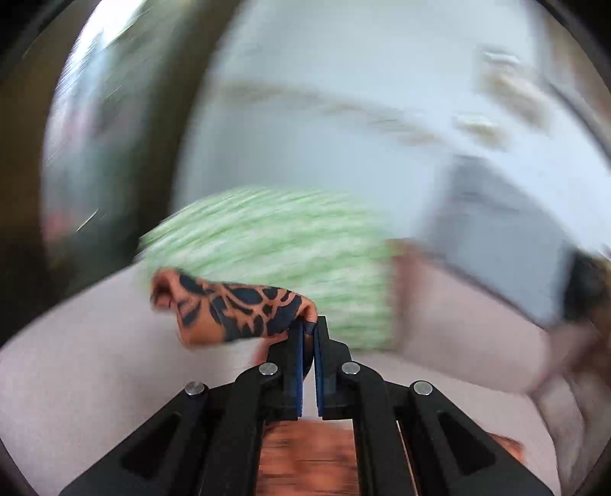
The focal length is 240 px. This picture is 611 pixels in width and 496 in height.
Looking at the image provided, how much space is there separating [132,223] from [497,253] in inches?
54.41

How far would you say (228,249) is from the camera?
1.194 feet

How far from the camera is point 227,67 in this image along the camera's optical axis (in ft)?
2.38

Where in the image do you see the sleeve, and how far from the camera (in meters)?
(245, 311), 0.106 meters

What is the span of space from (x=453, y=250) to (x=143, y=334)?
78.3 cm

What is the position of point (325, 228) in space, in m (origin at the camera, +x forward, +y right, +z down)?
(0.442, 0.042, -0.064)

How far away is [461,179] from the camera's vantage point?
1.935 ft

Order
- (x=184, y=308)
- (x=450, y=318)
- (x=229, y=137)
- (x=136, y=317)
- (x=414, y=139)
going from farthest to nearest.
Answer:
(x=229, y=137) > (x=414, y=139) > (x=450, y=318) > (x=136, y=317) > (x=184, y=308)

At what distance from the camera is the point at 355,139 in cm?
74.0

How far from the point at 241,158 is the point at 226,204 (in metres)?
0.61

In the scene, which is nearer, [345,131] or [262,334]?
[262,334]

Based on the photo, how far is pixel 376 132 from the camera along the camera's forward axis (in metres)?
0.70

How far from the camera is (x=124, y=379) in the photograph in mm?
218

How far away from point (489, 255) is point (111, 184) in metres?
1.33

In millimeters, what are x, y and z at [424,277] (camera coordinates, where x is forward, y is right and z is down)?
(564, 320, 40)

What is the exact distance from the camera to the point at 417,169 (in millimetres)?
691

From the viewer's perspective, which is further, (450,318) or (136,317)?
(450,318)

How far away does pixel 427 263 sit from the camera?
1.923 feet
